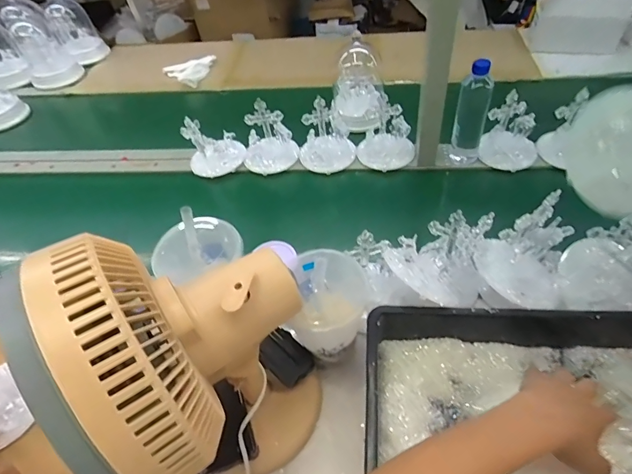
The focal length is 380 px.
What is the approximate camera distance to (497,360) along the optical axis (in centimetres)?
51.2

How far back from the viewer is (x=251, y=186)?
97.0 cm

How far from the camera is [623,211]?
407 millimetres

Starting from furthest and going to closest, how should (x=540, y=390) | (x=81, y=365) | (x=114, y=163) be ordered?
(x=114, y=163)
(x=540, y=390)
(x=81, y=365)

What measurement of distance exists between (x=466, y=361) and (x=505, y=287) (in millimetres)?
118

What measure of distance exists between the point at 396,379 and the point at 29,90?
4.878ft

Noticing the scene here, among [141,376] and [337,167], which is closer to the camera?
[141,376]

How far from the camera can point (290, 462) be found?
0.475 metres

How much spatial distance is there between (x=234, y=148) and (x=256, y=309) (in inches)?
25.38

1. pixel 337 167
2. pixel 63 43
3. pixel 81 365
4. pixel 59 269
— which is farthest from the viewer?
pixel 63 43

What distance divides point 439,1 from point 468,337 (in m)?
0.532

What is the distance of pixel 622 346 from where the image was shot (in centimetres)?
49.5

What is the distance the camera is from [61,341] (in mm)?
245

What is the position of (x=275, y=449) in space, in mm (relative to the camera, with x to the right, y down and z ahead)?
(-49, 267, 479)

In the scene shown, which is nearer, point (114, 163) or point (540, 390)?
point (540, 390)

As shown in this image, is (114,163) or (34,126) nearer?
(114,163)

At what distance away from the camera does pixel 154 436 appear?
25.8 cm

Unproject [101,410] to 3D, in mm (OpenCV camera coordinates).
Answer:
(-131, 106, 241)

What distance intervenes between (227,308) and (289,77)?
1171mm

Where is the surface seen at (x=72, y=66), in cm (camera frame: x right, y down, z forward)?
(-81.1, -57.3, 133.9)

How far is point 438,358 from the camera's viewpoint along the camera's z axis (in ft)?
1.690

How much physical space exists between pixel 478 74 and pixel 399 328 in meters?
0.497

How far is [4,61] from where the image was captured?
4.289 ft
